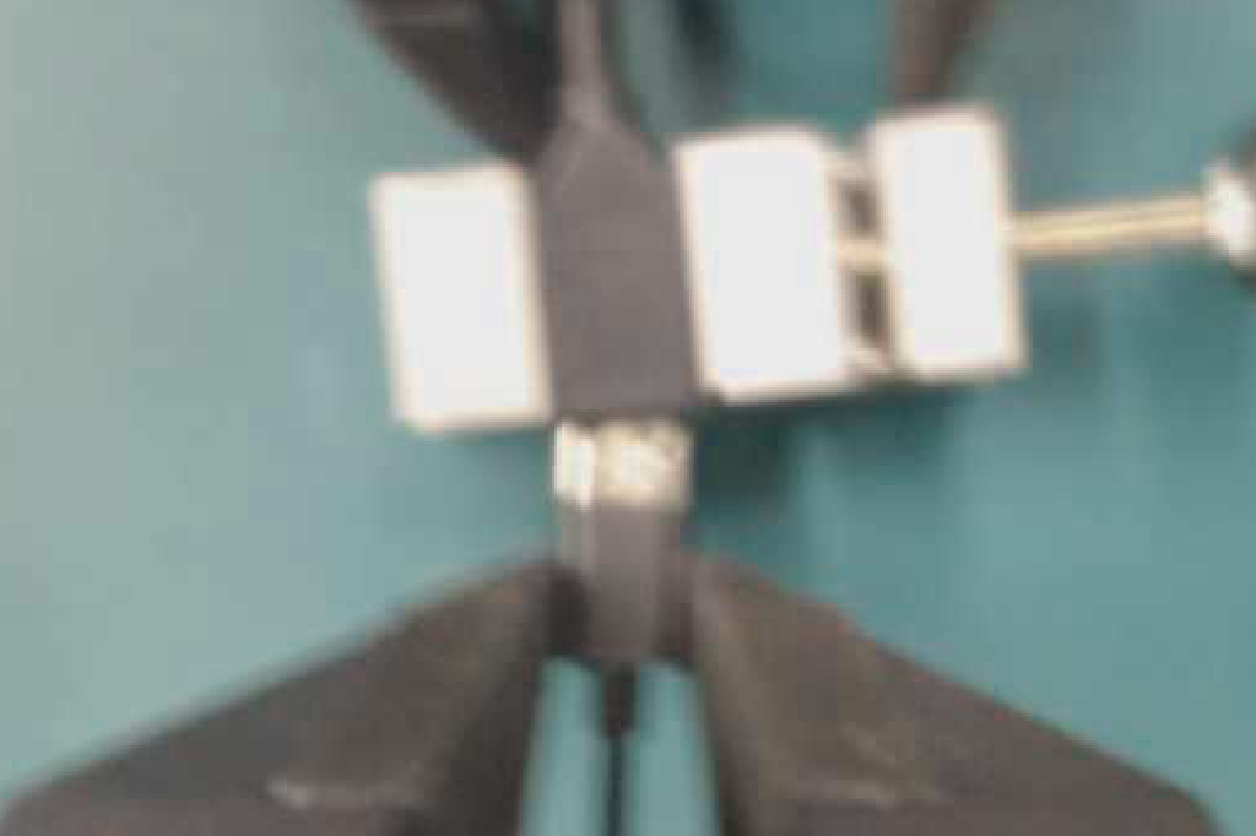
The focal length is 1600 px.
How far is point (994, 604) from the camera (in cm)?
21.1
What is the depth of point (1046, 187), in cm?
20.8
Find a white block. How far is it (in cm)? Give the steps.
Position in the image: (452, 231)
Edge pixels: (448, 171), (474, 427)
Span in the image = sqrt((474 - 448)^2 + (427 - 171)^2) = 257 px
True span: about 3.0 cm
Depth = focal length * true span / span in the image = 1600 * 3.0 / 257 = 18.7 cm
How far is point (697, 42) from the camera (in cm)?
20.7
